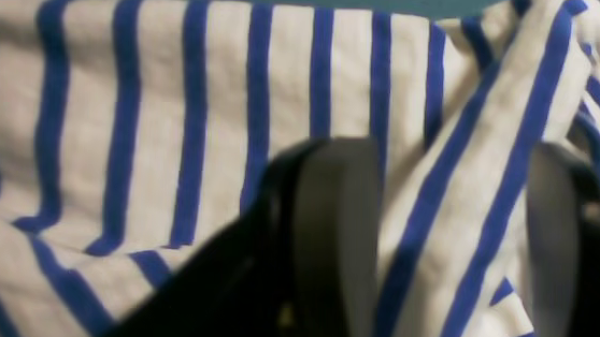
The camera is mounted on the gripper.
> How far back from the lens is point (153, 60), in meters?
0.189
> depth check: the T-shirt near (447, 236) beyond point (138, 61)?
No
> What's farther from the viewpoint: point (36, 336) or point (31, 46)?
point (31, 46)
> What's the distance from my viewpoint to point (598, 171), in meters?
0.164
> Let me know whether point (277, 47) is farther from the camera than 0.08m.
Yes
